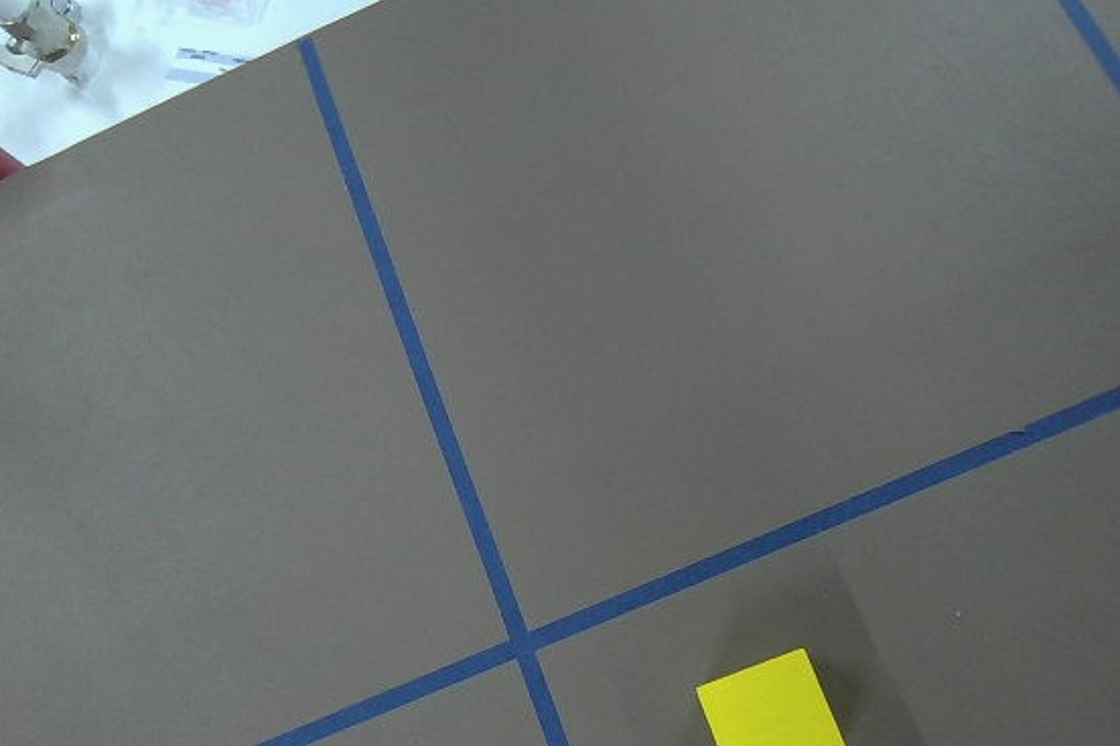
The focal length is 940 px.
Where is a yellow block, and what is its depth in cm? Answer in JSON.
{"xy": [770, 716], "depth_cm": 40.4}
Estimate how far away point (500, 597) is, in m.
0.49
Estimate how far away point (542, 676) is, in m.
0.47
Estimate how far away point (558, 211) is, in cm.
53.0
